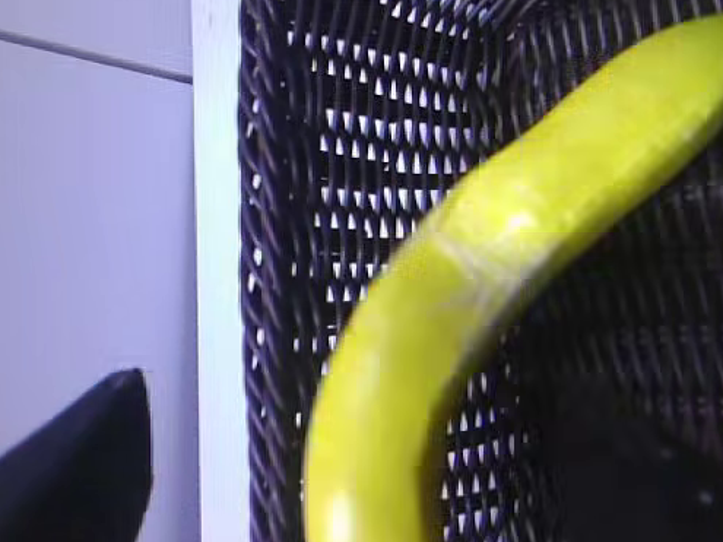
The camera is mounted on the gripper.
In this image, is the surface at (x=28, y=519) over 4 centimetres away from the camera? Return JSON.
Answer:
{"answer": true}
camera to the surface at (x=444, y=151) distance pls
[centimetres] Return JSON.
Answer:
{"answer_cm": 25.1}
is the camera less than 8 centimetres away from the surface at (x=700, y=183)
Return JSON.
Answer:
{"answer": false}
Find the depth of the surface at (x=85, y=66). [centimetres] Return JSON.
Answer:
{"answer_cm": 48.4}
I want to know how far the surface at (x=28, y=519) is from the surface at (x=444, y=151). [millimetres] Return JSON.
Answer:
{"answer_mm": 196}
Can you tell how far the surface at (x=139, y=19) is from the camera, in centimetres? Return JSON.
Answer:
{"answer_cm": 51.4}
